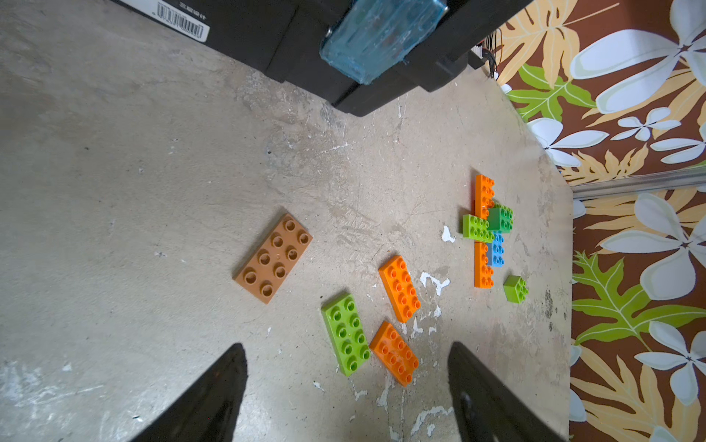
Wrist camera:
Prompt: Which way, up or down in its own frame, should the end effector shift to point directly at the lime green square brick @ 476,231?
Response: down

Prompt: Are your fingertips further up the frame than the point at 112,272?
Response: no

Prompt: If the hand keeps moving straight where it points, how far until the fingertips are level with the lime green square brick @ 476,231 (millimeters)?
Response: 244mm

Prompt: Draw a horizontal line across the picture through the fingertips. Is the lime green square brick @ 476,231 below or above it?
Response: above

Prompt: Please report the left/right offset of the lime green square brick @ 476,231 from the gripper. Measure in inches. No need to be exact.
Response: 7in right

